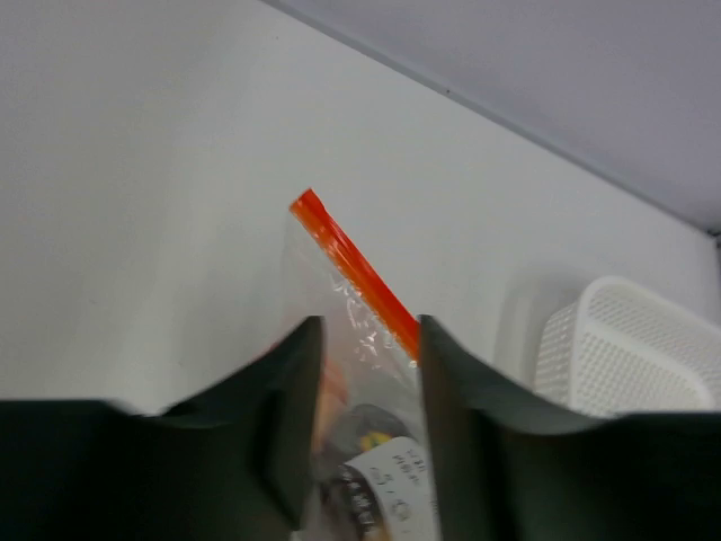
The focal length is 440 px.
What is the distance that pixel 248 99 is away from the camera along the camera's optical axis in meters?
0.48

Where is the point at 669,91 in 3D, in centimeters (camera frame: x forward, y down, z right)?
(54.7, -22.5, 38.2)

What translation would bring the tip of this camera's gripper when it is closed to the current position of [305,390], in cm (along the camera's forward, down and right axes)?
(-3.8, 1.1, -1.6)

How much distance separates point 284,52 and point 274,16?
54 mm

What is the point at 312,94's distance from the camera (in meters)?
0.52

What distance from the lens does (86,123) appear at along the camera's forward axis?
40.3 cm

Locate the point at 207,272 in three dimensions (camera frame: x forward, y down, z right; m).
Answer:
(0.403, 0.001, -0.145)

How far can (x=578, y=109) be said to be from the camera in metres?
0.60

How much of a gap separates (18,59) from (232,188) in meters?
0.22

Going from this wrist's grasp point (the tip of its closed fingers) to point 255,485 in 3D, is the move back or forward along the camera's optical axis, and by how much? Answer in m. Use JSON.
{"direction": "back", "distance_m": 0.082}

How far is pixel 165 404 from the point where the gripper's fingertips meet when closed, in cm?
27.9

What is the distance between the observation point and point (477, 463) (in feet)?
0.21

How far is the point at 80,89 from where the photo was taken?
1.347ft

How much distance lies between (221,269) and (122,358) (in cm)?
11.1

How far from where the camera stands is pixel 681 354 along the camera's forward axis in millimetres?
586

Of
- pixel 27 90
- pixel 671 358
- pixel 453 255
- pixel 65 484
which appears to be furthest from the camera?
pixel 671 358

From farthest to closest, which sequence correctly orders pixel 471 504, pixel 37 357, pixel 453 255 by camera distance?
pixel 453 255 > pixel 37 357 > pixel 471 504

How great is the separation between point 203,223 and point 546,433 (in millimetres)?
416

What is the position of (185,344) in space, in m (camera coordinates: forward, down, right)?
(0.376, 0.063, -0.155)

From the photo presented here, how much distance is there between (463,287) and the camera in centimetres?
50.9

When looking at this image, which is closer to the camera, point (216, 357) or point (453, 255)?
point (216, 357)

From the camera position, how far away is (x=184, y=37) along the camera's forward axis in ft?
1.55

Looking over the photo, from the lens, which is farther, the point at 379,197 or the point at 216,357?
the point at 379,197

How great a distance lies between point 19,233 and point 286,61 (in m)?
0.33

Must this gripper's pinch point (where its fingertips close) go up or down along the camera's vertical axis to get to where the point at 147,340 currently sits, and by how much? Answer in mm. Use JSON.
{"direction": "down", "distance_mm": 39}

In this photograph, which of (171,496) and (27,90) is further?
(27,90)

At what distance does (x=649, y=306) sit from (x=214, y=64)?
56.8cm
